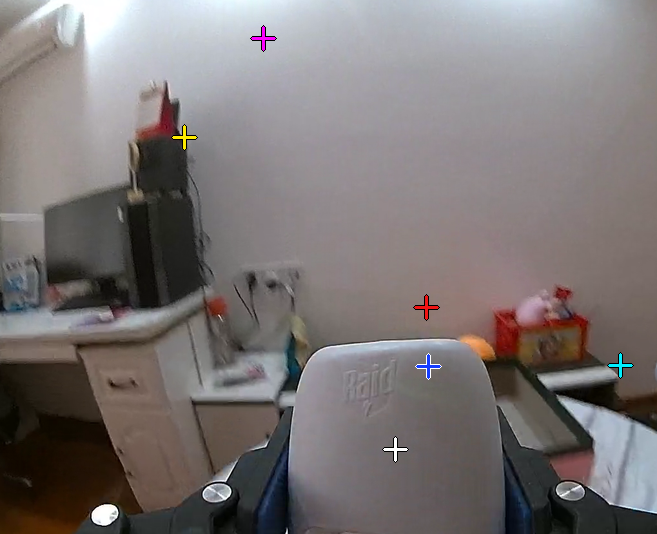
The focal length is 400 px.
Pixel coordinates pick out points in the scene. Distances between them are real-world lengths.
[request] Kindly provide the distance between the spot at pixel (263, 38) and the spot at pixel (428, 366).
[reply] 1.67 m
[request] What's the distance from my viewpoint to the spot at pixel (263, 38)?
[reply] 1.41 m
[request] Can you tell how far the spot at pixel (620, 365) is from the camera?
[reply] 1.40 m
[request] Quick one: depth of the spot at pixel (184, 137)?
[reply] 1.50 m
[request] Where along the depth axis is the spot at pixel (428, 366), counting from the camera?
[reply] 0.08 m
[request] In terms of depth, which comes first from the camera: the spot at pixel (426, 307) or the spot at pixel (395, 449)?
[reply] the spot at pixel (395, 449)
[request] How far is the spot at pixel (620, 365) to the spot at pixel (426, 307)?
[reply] 0.98 m
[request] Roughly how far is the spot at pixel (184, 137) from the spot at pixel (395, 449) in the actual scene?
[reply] 1.65 m
